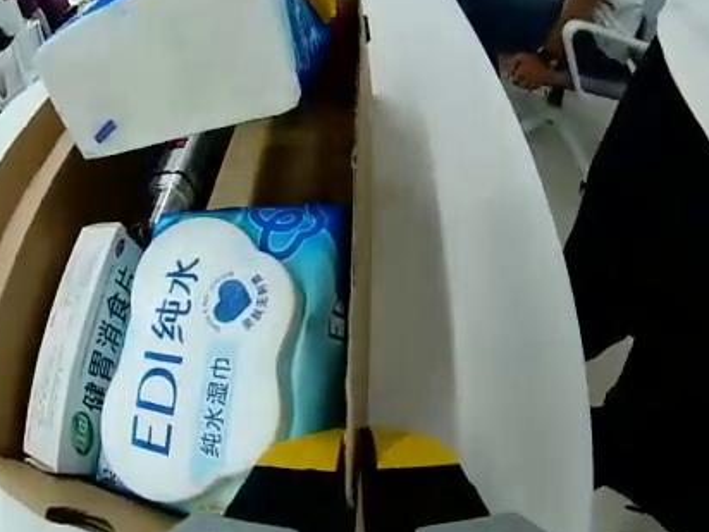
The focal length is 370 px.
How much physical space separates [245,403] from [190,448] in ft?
0.085

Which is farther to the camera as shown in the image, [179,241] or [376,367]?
[376,367]

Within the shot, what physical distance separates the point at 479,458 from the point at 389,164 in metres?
0.180

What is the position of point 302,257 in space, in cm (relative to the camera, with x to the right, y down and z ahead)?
(-2.0, -0.3, 13.9)

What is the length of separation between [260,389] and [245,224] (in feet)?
0.237

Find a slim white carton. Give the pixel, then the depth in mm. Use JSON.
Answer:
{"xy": [81, 352], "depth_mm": 119}

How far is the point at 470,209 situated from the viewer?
0.207 meters

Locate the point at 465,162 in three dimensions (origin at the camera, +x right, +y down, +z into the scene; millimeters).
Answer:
(72, -68, 225)

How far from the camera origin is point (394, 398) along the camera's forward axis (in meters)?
0.161

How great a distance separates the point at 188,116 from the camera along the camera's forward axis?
0.104 metres

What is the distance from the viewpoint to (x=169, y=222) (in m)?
0.159

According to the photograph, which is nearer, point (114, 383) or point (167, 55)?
point (167, 55)

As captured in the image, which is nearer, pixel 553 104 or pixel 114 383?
pixel 114 383

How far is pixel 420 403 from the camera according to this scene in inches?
6.24

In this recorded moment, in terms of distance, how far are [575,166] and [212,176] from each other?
4.425 feet

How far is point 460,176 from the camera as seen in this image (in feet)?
0.719

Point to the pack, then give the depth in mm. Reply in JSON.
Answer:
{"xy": [176, 50], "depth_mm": 86}

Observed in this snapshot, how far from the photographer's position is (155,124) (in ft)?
0.345

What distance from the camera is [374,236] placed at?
0.672ft
